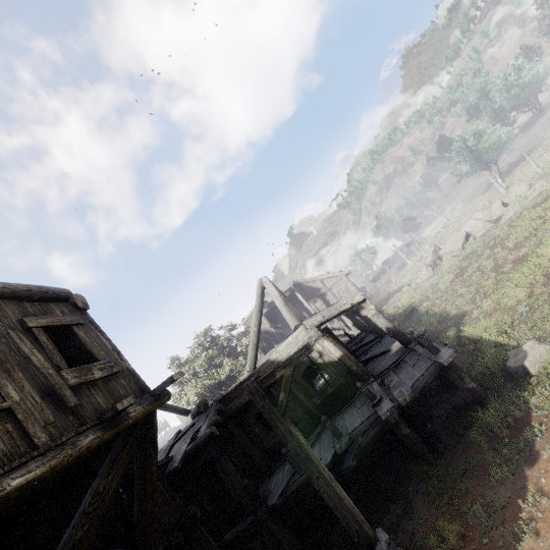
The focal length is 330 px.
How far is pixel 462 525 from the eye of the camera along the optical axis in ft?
20.6

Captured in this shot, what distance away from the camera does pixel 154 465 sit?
656 centimetres

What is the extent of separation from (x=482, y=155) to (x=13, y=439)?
201 feet

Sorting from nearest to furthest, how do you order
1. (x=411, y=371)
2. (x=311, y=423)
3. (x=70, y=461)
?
(x=70, y=461), (x=411, y=371), (x=311, y=423)

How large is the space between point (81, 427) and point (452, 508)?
7.35 meters

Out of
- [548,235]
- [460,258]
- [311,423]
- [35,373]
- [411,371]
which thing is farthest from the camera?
[460,258]

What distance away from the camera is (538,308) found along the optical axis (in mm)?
10956

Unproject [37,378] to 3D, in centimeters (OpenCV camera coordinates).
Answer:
(-349, 152, 486)

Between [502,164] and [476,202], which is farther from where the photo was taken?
[502,164]

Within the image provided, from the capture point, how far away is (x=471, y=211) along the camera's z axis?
5220 cm

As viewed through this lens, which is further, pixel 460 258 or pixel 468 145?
pixel 468 145

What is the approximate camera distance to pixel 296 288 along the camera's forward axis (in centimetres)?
3675

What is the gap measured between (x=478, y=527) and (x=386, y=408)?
3107 mm

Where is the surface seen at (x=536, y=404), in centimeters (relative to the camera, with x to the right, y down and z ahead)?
(599, 298, 736)

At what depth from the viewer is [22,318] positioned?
5364mm

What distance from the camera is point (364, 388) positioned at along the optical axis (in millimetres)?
9674

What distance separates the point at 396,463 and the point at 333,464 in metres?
2.23

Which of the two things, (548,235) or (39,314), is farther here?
(548,235)

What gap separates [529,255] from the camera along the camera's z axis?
47.7 feet

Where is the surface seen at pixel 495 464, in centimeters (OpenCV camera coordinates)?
(473, 406, 690)

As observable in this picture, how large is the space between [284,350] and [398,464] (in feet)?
16.7

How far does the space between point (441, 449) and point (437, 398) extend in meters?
2.90

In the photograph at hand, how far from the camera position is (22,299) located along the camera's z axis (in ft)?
19.1
